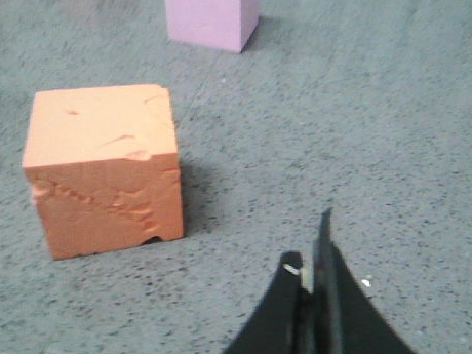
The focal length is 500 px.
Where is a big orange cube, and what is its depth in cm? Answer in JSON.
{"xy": [102, 169], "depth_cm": 22.4}
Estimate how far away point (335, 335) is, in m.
0.079
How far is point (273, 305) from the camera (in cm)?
8.8
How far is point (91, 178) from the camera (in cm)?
22.5
